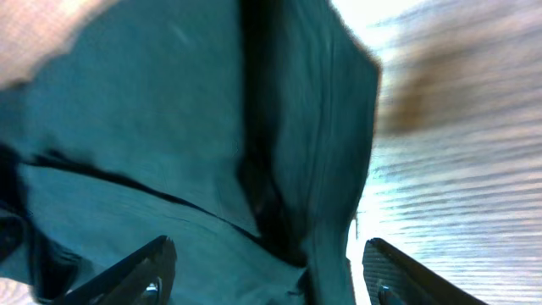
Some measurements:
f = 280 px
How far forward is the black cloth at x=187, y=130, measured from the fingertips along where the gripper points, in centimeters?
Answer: 6.7 centimeters
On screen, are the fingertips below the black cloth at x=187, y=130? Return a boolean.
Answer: true
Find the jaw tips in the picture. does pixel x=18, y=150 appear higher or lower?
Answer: higher
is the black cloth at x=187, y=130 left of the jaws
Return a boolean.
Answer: true
